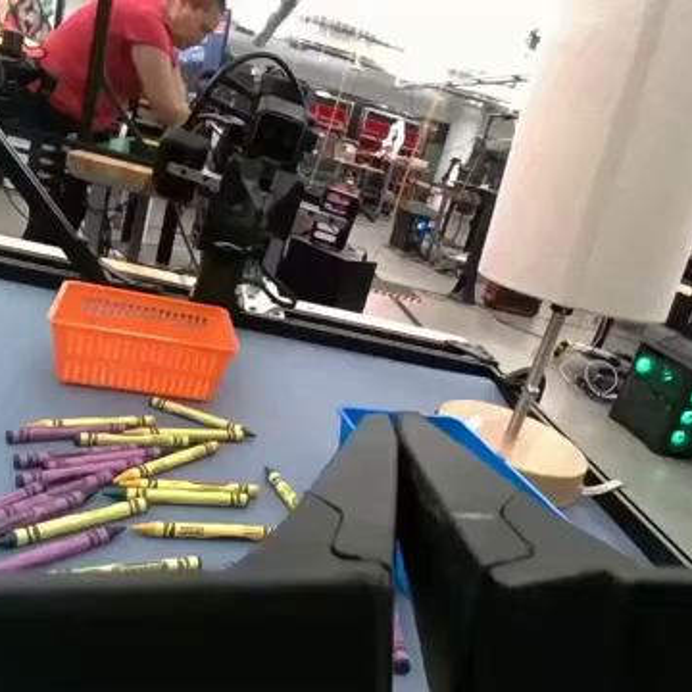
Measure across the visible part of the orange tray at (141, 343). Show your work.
Actual size ≈ 14.5 cm
Edge pixels: (52, 329), (230, 358)
Size in pixels = sqrt((230 - 52)^2 + (358 - 329)^2) = 180 px
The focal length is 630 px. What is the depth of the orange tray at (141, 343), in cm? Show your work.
Distance from the camera = focal length * actual size / size in pixels = 630 * 14.5 / 180 = 50.8 cm
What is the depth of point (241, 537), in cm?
37.3
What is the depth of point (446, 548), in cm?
7.2
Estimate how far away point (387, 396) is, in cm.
68.8
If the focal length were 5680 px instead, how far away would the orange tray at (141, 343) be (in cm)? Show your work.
Distance from the camera = focal length * actual size / size in pixels = 5680 * 14.5 / 180 = 457.6 cm
